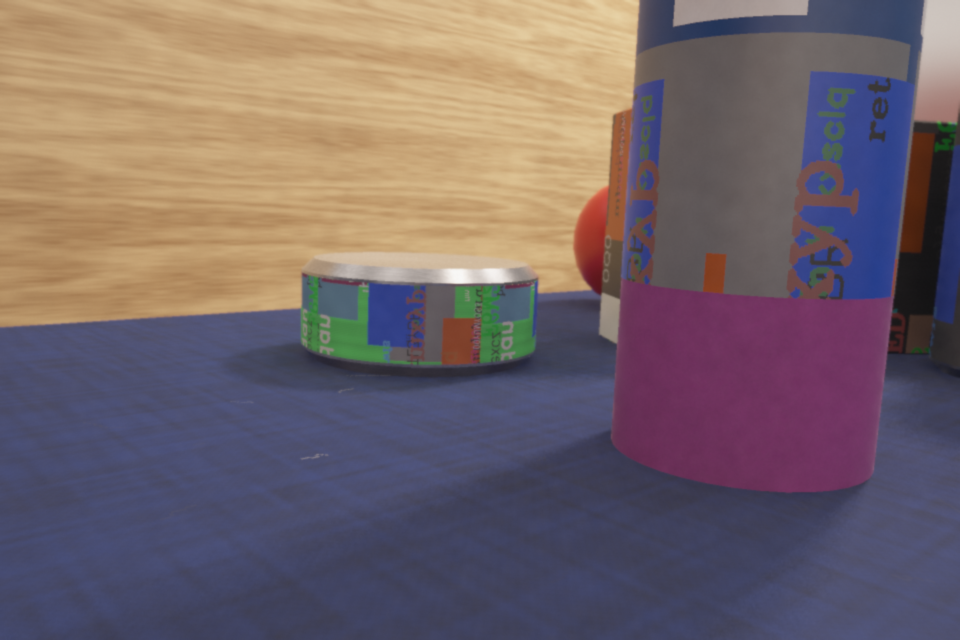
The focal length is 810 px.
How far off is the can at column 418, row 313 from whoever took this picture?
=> It's roughly 25.3 cm from the lens.
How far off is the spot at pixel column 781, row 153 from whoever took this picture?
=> It's roughly 15.7 cm from the lens.
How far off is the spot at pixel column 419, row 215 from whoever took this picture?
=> It's roughly 86.2 cm from the lens.
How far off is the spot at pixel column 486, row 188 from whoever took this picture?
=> It's roughly 92.0 cm from the lens.
